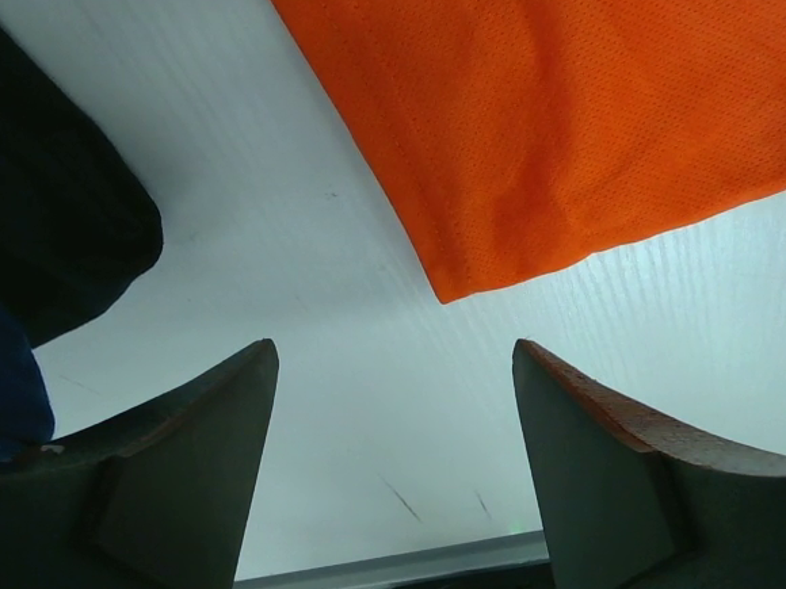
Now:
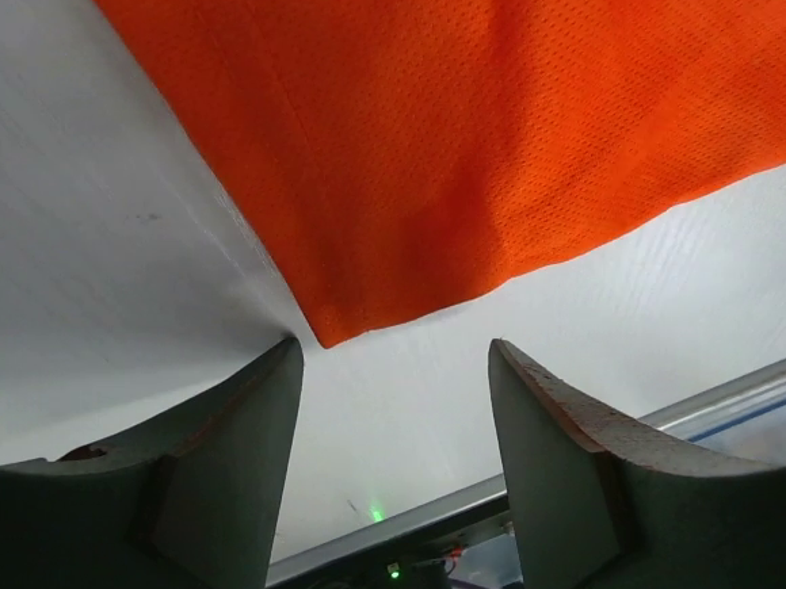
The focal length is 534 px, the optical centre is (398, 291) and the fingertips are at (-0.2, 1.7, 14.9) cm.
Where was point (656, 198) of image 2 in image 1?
[718, 191]
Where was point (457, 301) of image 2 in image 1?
[542, 272]
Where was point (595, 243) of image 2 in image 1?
[660, 227]
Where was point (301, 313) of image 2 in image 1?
[424, 272]
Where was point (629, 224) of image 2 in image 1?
[693, 213]
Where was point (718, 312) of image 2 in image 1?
out of view
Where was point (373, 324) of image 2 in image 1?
[476, 286]
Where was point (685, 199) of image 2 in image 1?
[754, 195]
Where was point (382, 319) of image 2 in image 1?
[483, 282]
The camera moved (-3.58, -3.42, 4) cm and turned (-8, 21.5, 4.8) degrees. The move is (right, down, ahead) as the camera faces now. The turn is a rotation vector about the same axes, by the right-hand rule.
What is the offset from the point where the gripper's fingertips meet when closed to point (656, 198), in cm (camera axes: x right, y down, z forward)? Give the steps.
Match in image 1: (718, 191)
Lens distortion: small
Without the rotation = (718, 191) rotated by (8, -21.5, -4.8) degrees = (482, 113)
Shift in x = 482 - 656 = -174 px
Pixels from centre = 482 - 398 = 84 px
Depth = (focal length * move right - pixels from centre * move ahead) / shift = (534 * (-3.58) - 84 * 4) / (-174) = (-1911.72 - 336) / (-174) = -2247.72 / (-174) = 12.9 cm
Right of the camera = (x - centre x) * depth / focal length = (656 - 398) * 12.9 / 534 = 6.2 cm
Down from the camera = (y - centre y) * depth / focal length = (198 - 291) * 12.9 / 534 = -2.2 cm
Offset = (right, down, depth) - fingertips = (6.2, -2.2, 12.9) - (-0.2, 1.7, 14.9) = (6.4, -3.9, -2.0) cm
Would the fingertips close on that exact spot? no
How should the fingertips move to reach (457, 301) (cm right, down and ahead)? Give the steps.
Match in image 1: (542, 272)
Lens distortion: small
Without the rotation = (542, 272) rotated by (8, -21.5, -4.8) degrees = (333, 194)
Shift in x = 333 - 457 = -124 px
Pixels from centre = 333 - 398 = -65 px
Depth = (focal length * move right - pixels from centre * move ahead) / shift = (534 * (-3.58) - (-65) * 4) / (-124) = (-1911.72 - (-260)) / (-124) = -1651.72 / (-124) = 13.3 cm
Right of the camera = (x - centre x) * depth / focal length = (457 - 398) * 13.3 / 534 = 1.5 cm
Down from the camera = (y - centre y) * depth / focal length = (301 - 291) * 13.3 / 534 = 0.2 cm
Offset = (right, down, depth) - fingertips = (1.5, 0.2, 13.3) - (-0.2, 1.7, 14.9) = (1.7, -1.5, -1.6) cm
Would the fingertips close on that exact spot? no
